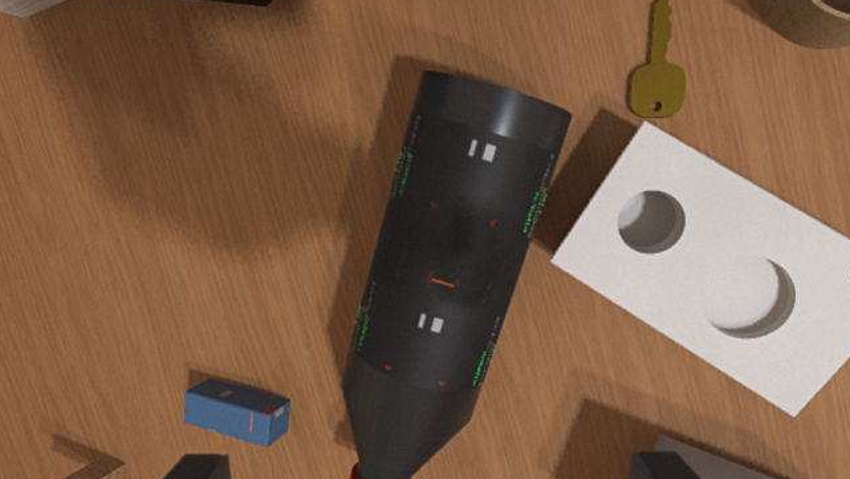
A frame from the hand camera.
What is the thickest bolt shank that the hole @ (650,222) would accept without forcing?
24 millimeters
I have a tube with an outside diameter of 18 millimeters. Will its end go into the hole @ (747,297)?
Yes
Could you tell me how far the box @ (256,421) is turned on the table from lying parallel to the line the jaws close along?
9 deg
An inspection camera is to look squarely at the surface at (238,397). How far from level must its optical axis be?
0 deg
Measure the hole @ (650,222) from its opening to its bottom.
25 millimeters
